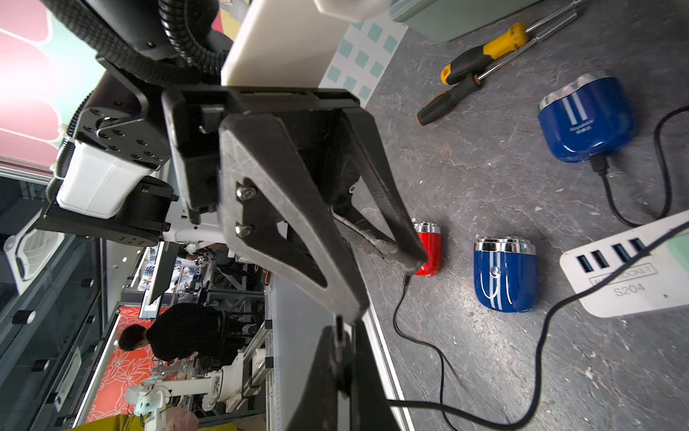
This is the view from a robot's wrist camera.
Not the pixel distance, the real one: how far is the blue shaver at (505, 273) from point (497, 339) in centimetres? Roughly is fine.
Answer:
~8 centimeters
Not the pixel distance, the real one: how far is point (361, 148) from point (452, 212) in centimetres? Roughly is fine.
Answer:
~26 centimeters
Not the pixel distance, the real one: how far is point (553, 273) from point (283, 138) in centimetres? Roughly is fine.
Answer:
~28 centimeters
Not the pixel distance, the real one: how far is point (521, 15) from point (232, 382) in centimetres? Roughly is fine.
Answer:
~128 centimeters
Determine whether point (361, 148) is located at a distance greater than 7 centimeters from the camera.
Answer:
Yep
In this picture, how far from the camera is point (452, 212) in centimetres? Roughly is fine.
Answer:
~34 centimeters
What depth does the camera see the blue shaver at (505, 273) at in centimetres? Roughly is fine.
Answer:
~24 centimeters
